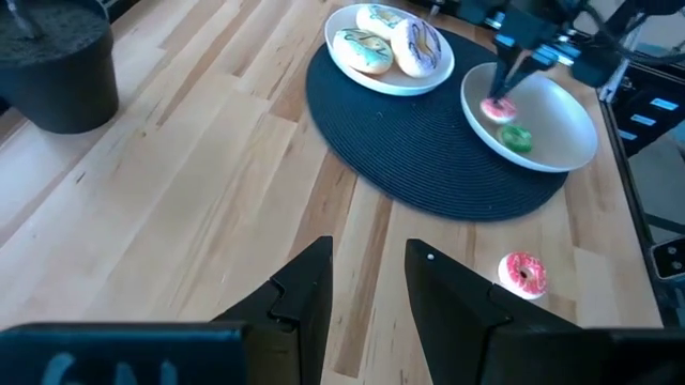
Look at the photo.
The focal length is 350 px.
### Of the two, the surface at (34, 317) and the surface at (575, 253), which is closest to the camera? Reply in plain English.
In this photo, of the surface at (34, 317) and the surface at (575, 253), the one closer to the camera is the surface at (34, 317).

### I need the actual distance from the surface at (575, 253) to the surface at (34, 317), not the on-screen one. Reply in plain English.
Taking depth into account, the surface at (575, 253) and the surface at (34, 317) are 52.6 centimeters apart.

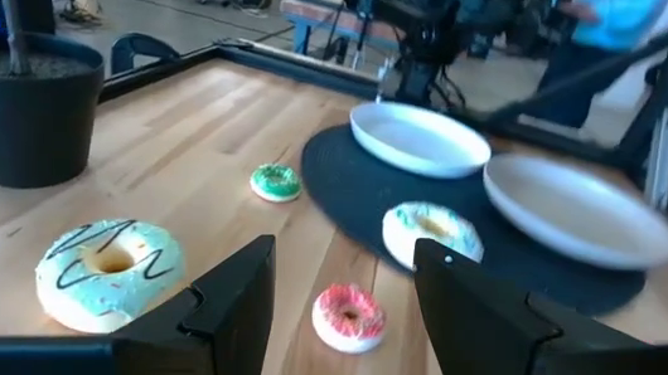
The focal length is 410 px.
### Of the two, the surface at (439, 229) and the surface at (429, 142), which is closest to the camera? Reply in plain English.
In this photo, of the surface at (439, 229) and the surface at (429, 142), the one closer to the camera is the surface at (439, 229).

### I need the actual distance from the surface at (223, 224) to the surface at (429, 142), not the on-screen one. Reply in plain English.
Taking depth into account, the surface at (223, 224) and the surface at (429, 142) are 35.7 centimeters apart.

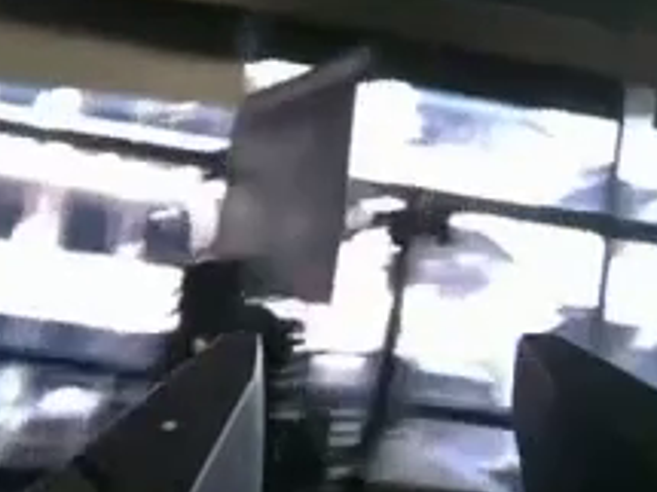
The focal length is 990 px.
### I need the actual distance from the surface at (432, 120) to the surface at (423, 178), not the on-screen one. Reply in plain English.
Taking depth into account, the surface at (432, 120) and the surface at (423, 178) are 19.8 centimeters apart.

